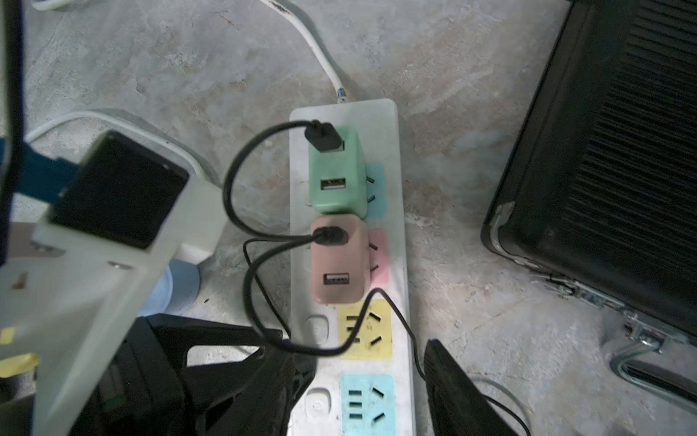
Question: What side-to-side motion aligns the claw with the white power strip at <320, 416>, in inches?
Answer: Left 0.9 in

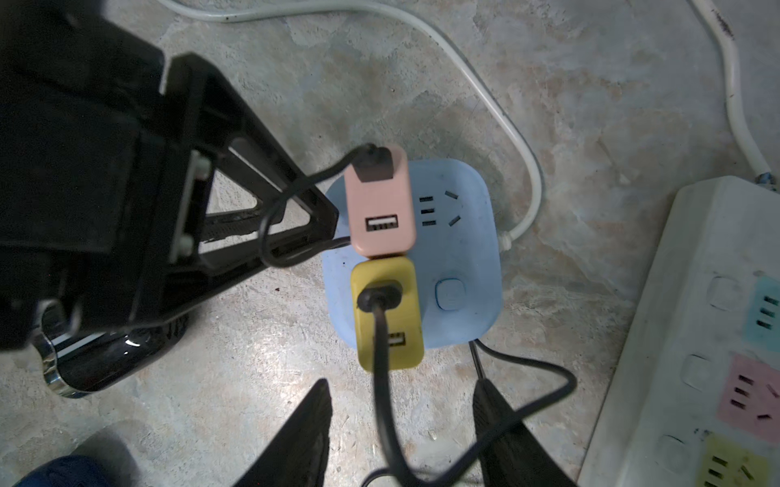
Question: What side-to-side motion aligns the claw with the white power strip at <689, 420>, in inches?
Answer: Right 6.0 in

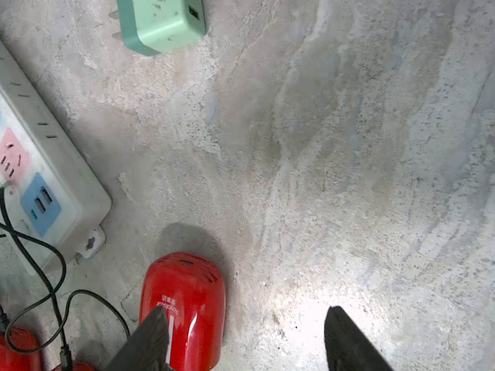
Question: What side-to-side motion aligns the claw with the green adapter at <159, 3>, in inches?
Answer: Left 1.9 in

